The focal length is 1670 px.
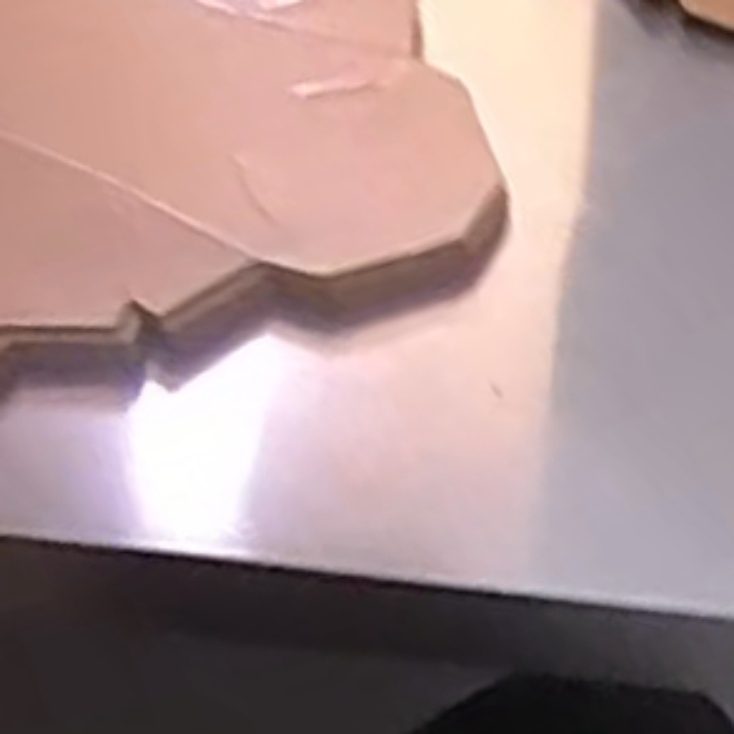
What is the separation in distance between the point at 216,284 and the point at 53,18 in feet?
0.441

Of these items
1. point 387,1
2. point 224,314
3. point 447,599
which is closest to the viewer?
point 447,599

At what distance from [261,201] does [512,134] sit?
13.5 cm

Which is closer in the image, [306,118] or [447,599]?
[447,599]

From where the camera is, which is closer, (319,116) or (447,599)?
(447,599)

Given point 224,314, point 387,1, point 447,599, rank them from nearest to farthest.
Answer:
point 447,599
point 224,314
point 387,1

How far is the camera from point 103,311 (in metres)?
0.523

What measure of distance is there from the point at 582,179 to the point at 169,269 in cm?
17.8

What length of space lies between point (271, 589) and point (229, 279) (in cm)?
10.3

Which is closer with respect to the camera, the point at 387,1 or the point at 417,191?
the point at 417,191

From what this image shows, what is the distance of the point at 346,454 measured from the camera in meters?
0.513

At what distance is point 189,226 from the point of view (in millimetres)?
537

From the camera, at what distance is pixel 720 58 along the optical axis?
0.601 metres

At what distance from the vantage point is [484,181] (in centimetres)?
53.9

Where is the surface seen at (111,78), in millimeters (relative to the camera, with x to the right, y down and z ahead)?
(-86, -97, 573)

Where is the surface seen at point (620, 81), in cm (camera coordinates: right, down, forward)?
(9.4, -10.6, 62.0)

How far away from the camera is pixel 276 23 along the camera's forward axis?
59.6 centimetres

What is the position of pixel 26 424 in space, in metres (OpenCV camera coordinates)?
(-0.103, 0.018, 0.516)

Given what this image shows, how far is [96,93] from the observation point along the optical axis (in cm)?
56.9

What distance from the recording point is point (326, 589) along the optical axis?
0.482 metres

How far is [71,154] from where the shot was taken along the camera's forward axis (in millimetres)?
560

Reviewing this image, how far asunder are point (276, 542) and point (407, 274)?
0.101 metres

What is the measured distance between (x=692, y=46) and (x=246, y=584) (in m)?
0.263
